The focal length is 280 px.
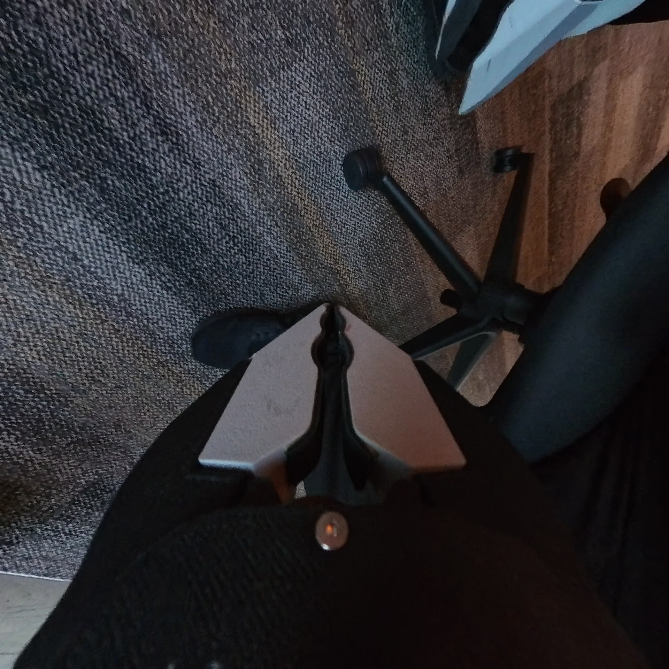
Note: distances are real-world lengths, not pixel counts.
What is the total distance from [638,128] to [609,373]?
125.3 cm

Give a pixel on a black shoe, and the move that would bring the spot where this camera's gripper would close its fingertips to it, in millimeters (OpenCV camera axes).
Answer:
(231, 340), offset (-169, 25, 310)

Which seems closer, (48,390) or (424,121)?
(48,390)

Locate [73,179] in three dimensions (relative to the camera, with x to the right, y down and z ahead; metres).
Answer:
(-0.320, -0.189, 0.344)

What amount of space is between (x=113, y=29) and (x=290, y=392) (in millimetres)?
489

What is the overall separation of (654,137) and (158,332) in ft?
5.557

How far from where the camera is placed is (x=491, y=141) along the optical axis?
25.52 inches

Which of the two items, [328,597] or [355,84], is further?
[355,84]

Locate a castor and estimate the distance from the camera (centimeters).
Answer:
(360, 170), 48.4 centimeters

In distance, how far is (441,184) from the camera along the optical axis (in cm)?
62.5

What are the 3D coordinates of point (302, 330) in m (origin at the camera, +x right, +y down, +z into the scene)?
(-0.013, -0.001, 0.111)

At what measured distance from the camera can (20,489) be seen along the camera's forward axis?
437 millimetres

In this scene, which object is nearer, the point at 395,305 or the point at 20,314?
the point at 20,314

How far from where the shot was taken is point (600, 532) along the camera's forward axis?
0.674 feet

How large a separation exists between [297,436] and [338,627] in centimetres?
3.6

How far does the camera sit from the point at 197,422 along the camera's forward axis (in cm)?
7.4

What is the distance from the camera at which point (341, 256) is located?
571 millimetres

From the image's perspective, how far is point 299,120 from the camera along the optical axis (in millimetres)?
441

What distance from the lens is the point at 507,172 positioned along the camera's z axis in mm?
714
